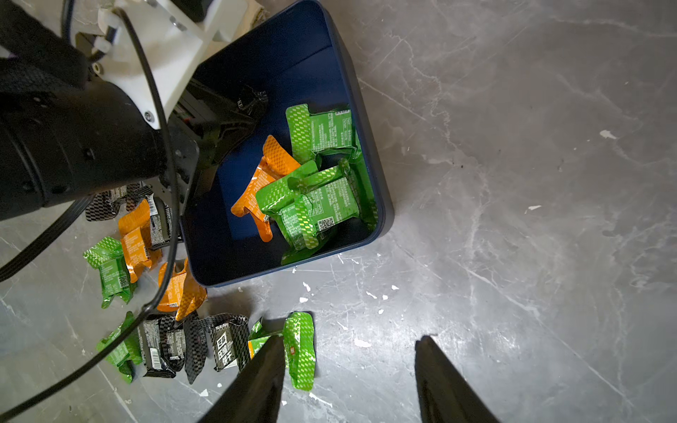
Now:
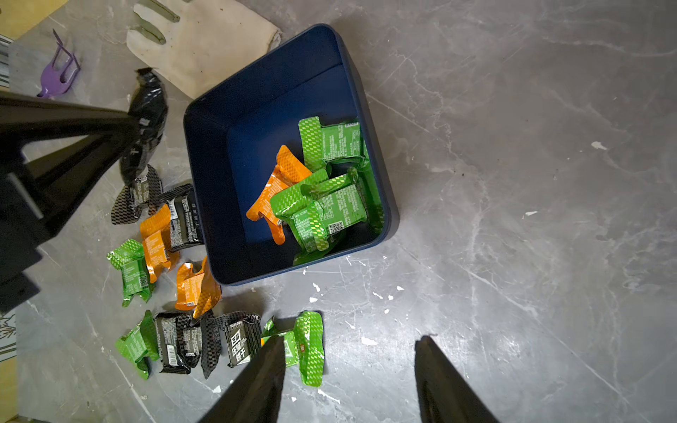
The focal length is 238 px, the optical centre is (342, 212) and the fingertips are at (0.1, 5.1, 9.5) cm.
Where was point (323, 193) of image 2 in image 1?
[312, 186]
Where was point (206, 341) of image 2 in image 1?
[190, 344]
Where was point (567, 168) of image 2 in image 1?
[574, 159]
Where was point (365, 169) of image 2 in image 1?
[357, 160]
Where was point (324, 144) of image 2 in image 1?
[314, 134]
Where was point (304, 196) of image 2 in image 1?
[292, 190]
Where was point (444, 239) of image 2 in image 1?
[441, 235]
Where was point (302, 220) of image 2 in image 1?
[290, 216]
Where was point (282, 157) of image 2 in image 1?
[269, 148]
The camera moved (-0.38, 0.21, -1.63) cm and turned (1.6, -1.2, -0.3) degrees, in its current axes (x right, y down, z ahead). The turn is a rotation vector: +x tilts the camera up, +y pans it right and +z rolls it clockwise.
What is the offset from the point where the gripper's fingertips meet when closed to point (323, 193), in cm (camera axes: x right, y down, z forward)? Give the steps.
Match in image 1: (312, 186)
Lens distortion: small
With the camera's turn undone = (312, 186) rotated by (-1.6, 1.2, 0.3) degrees = (317, 193)
Shift in x = 317 − 323 = -6 px, too small to triangulate
Estimated depth ≈ 23.2 cm
Right of the camera ≈ -1.9 cm
Down from the camera ≈ -1.7 cm
Offset = (right, down, depth) − fingertips = (-1.9, -1.7, 23.2) − (0.1, 5.1, 9.5) = (-2.0, -6.8, 13.7) cm
Between the fingers? no
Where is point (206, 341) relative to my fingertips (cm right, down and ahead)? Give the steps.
Match in image 1: (190, 344)
Lens distortion: small
With the camera's turn undone = (190, 344) rotated by (-1.6, 1.2, 0.3) degrees = (194, 350)
Shift in x = 194 − 206 = -12 px
Pixels from centre = 194 − 342 = -148 px
Depth = (focal length × move right − pixels from centre × move ahead) / shift = (238 × (-0.38) − (-148) × (-1.63)) / (-12) = (-90.44 − 241.24) / (-12) = -331.68 / (-12) = 27.6 cm
Right of the camera ≈ -15.9 cm
Down from the camera ≈ 14.0 cm
Offset = (right, down, depth) − fingertips = (-15.9, 14.0, 27.6) − (0.1, 5.1, 9.5) = (-16.0, 8.9, 18.1) cm
Between the fingers? no
